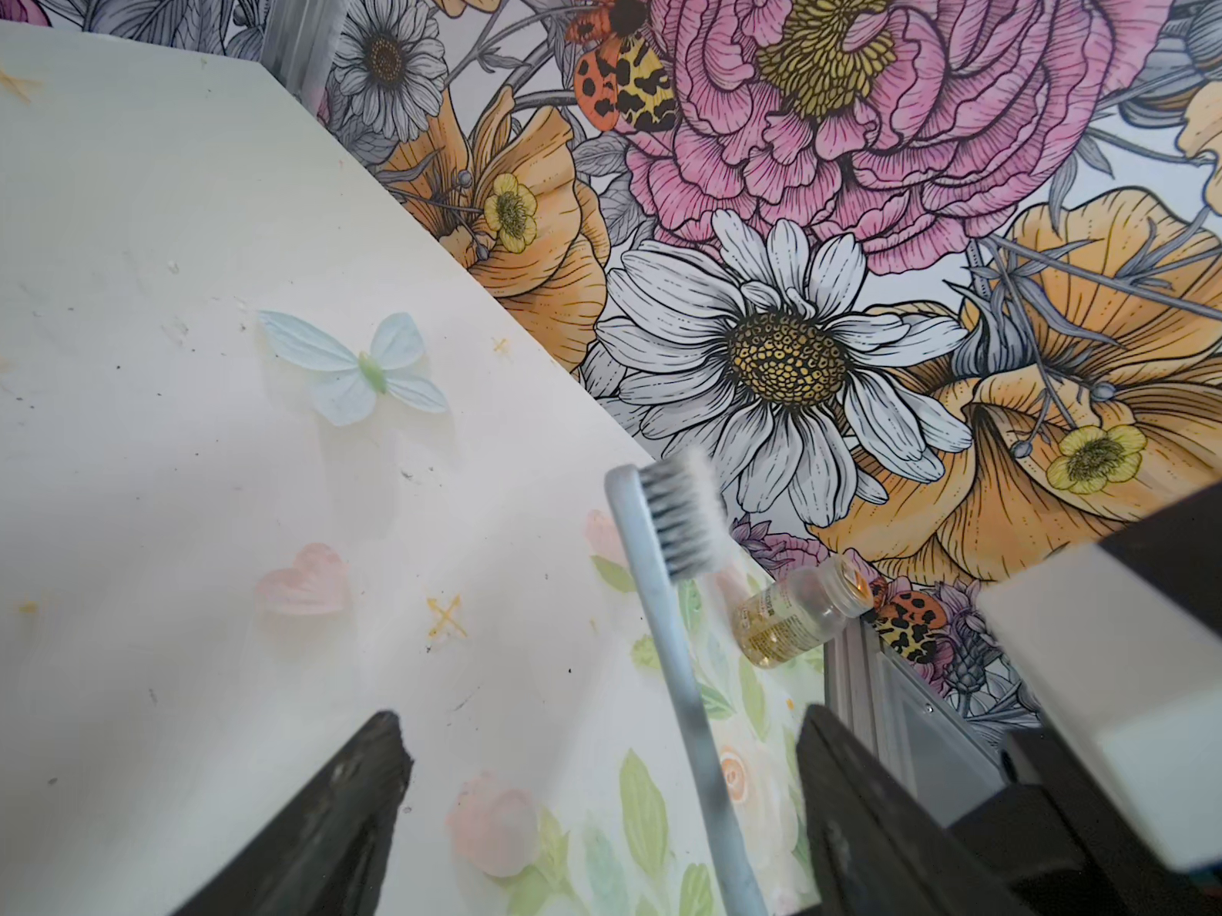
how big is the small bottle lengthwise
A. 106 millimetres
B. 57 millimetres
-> A
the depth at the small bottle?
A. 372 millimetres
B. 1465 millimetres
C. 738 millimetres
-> A
